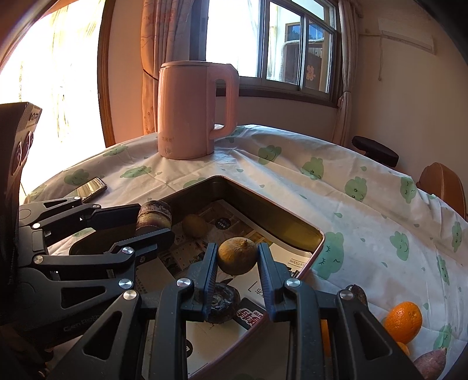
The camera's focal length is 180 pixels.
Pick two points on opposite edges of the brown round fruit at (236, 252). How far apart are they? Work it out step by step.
Real size: about 2.5 cm
Edges: (234, 236), (240, 275)
Apparent size = sqrt((240 - 234)^2 + (275 - 236)^2) = 39 px
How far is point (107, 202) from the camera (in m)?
0.238
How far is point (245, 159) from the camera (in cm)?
35.2
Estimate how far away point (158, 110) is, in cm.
33.0
